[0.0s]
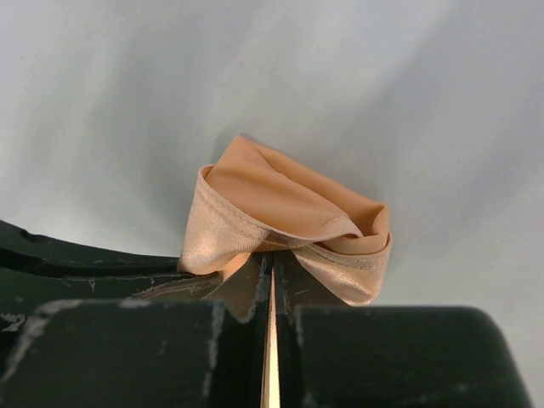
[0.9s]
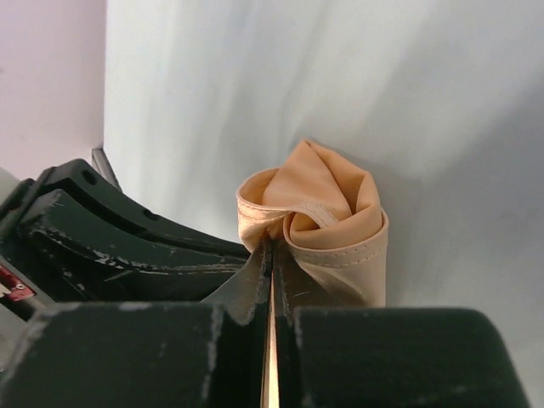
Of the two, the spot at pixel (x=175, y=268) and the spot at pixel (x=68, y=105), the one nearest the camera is the spot at pixel (x=175, y=268).
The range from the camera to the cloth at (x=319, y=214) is twelve centimetres.
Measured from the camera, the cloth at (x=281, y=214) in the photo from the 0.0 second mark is fourteen centimetres away.
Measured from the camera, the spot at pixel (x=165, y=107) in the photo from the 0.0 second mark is seventeen centimetres away.
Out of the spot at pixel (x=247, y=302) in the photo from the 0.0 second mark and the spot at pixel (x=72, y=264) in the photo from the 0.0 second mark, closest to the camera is the spot at pixel (x=247, y=302) in the photo from the 0.0 second mark.
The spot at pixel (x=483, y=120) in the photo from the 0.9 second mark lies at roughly eleven centimetres from the camera.
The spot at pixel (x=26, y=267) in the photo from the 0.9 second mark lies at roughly twelve centimetres from the camera.
